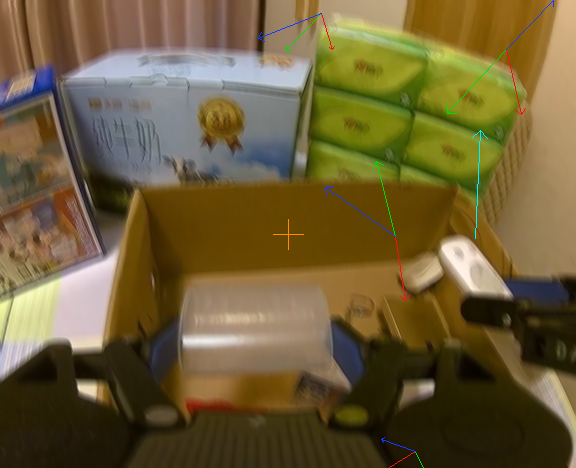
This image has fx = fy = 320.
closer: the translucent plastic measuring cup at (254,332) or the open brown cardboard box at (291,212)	translucent plastic measuring cup
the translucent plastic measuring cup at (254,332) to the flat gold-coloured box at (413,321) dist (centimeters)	23.5
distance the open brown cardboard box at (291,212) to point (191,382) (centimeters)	18.5
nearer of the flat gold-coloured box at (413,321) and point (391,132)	flat gold-coloured box at (413,321)
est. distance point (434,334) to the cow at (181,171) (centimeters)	32.5
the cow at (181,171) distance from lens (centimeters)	33.1
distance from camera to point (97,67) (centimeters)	29.5
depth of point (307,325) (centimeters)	13.9
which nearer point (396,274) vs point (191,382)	point (191,382)
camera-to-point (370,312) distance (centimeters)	34.2
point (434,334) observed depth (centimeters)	31.1
